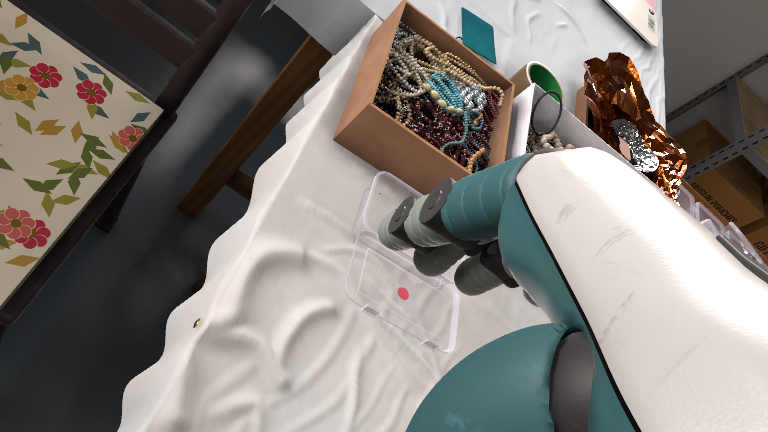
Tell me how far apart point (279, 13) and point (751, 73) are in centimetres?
191.3

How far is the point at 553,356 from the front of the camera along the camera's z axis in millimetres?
97

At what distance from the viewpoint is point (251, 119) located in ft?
3.840

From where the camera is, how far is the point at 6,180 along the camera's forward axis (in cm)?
78.9

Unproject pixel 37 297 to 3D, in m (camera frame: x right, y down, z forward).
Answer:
(-0.647, 0.152, 1.188)

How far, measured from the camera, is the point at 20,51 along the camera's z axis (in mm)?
875

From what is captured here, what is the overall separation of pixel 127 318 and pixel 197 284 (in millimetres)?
153

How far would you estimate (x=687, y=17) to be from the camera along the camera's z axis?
248.3 centimetres

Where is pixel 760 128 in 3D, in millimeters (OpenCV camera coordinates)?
(1346, -313, 2275)

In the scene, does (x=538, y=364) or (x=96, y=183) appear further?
(x=96, y=183)

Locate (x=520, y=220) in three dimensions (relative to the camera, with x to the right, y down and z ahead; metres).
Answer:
(0.027, 0.001, 0.126)

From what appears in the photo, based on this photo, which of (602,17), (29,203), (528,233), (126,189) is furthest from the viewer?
(602,17)

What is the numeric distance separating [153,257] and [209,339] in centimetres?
89.2

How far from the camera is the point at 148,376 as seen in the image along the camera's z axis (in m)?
0.547

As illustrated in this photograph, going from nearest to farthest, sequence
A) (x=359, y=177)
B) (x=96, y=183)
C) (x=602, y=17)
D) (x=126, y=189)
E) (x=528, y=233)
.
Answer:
(x=528, y=233), (x=359, y=177), (x=96, y=183), (x=126, y=189), (x=602, y=17)

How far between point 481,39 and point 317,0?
28.0 centimetres

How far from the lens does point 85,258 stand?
127.1 centimetres

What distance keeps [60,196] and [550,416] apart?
85.2cm

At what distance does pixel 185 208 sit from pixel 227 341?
0.947 metres

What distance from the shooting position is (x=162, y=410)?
48.5 centimetres

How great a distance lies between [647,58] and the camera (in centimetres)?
142.0

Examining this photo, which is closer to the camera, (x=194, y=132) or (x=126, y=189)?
(x=126, y=189)

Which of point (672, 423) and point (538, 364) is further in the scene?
point (538, 364)
